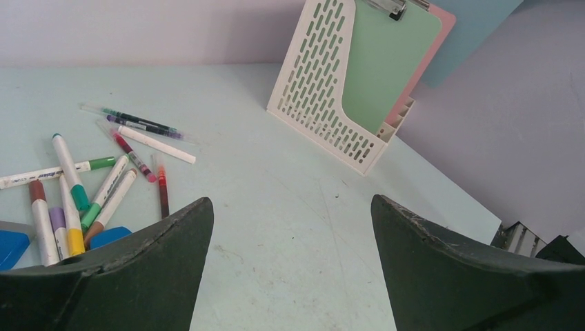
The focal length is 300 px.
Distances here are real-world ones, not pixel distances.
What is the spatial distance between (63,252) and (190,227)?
0.875 ft

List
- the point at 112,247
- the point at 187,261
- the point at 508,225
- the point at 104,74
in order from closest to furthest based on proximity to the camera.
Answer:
1. the point at 112,247
2. the point at 187,261
3. the point at 104,74
4. the point at 508,225

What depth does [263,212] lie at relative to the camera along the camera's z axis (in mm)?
442

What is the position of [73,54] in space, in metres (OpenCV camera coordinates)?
(-0.387, -0.197, 0.515)

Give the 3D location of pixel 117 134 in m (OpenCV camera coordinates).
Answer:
(-0.262, -0.047, 0.437)

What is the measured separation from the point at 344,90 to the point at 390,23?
13.8cm

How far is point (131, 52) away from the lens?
57.8cm

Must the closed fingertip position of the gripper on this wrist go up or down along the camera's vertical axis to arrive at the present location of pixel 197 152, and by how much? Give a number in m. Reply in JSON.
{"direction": "up", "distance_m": 0.041}

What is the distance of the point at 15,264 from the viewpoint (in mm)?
282

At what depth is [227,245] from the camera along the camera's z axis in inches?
14.94

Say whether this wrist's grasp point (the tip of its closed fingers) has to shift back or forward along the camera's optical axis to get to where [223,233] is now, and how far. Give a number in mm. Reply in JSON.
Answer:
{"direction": "forward", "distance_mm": 241}

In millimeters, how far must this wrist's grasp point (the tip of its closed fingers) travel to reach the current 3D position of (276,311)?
245

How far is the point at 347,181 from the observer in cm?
57.6

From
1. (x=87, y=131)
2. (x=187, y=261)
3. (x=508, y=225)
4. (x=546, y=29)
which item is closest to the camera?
(x=187, y=261)

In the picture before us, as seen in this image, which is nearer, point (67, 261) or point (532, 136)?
point (67, 261)

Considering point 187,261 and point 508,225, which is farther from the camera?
point 508,225

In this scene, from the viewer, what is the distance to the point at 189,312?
117mm

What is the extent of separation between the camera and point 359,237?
47.7cm

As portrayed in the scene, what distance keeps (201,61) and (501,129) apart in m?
0.722

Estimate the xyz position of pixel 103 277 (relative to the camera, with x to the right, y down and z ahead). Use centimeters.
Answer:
(-4.2, 2.5, 6.5)

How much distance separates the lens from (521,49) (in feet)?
2.056

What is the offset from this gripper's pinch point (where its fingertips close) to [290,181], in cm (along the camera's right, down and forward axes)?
(-0.4, 0.7, 36.6)

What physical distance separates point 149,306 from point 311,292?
1.055ft

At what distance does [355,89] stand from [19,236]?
0.504 metres

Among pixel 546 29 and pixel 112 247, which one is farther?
pixel 546 29

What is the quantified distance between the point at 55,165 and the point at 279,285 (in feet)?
1.052

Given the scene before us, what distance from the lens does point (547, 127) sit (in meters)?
0.628
